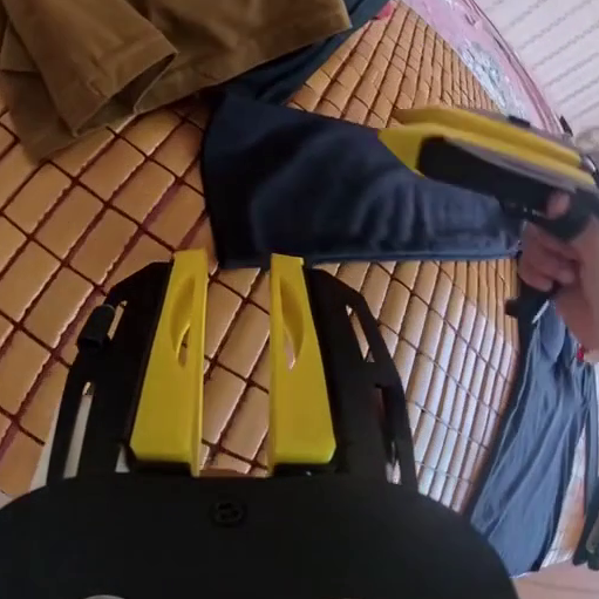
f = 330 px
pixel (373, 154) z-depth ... 26.7 centimetres.
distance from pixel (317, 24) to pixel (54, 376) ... 25.3 centimetres.
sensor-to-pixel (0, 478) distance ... 10.8 centimetres.
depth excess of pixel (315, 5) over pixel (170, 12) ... 2.2 centimetres.
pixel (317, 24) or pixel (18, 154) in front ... Pixel (18, 154).
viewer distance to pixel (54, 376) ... 13.2 centimetres.
